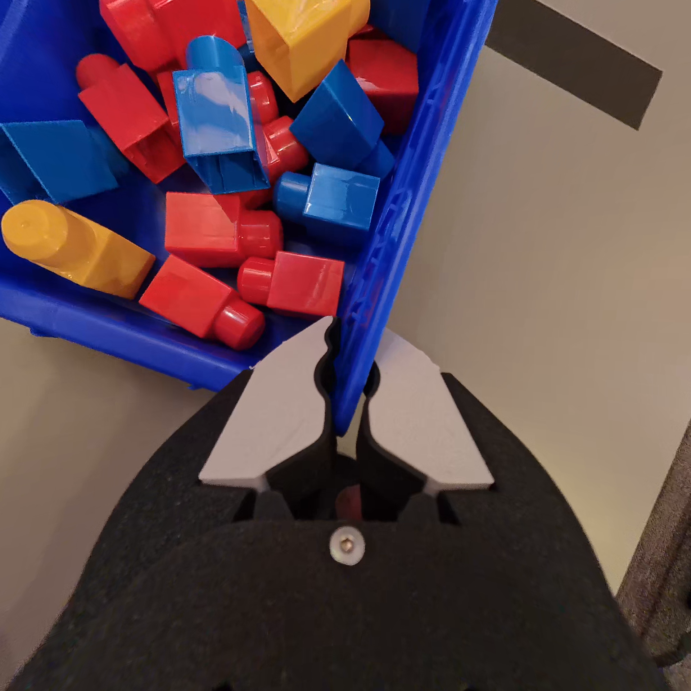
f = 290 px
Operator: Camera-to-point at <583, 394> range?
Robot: 0.195 meters
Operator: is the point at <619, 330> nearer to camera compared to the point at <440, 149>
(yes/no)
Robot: no
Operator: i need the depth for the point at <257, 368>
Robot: 0.094 meters
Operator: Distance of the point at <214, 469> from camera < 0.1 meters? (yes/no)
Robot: yes
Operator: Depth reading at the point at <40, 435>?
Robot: 0.178 meters
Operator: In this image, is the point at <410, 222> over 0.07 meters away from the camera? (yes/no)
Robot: yes
